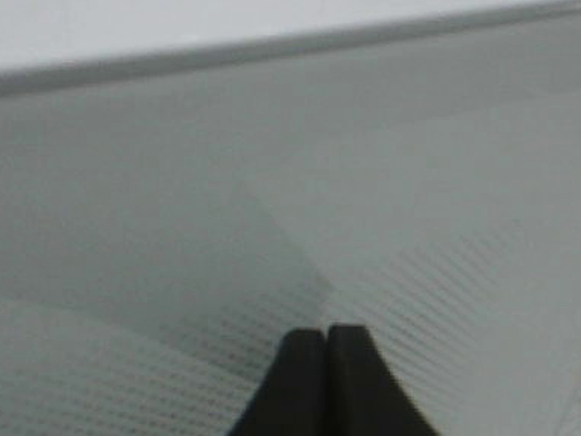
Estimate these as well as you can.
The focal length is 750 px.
Operator: Say whether point x=18, y=186 is located less than 20 centimeters from the camera that shot this. (yes/no)
Robot: yes
Operator: What is the true 3D distance from point x=244, y=252 to point x=18, y=186 in centimeters?
Robot: 3.4 centimeters
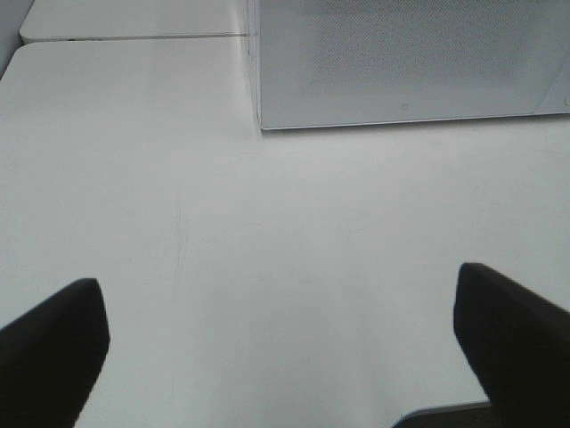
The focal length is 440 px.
Operator: Say whether point x=23, y=233 is located less than 67 centimeters from the camera that shot this. (yes/no)
Robot: yes
Operator: What is the true 3D distance from point x=118, y=412 to point x=220, y=42 in centimeters?
Robot: 53.6 centimeters
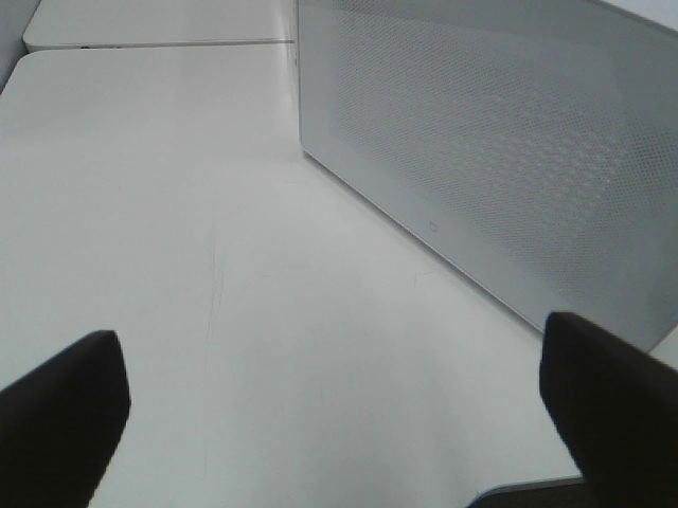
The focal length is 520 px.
Operator: Say whether point x=324, y=86 is located less than 60 centimeters from the camera that shot this. (yes/no)
Robot: yes
Operator: What is the true 3D distance from point x=617, y=460 to point x=595, y=416 in centimeters?
Robot: 0.8 centimeters
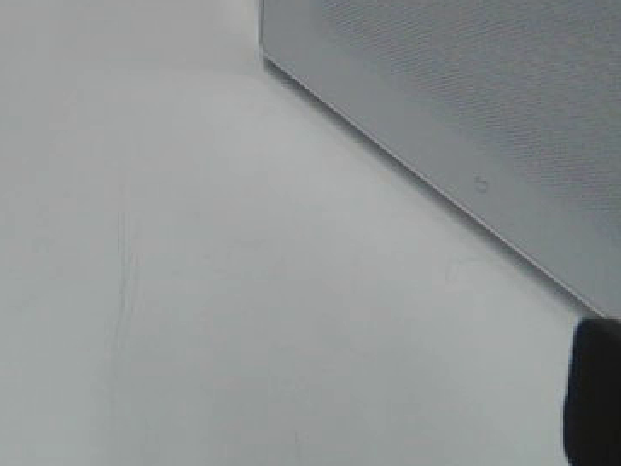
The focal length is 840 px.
Operator: Say whether point x=7, y=429 is located less than 90 centimeters from the camera that shot this. (yes/no)
Robot: yes
Operator: What is the true 3D distance from point x=331, y=299 to point x=7, y=429 in centimeters?
Robot: 17.1 centimeters
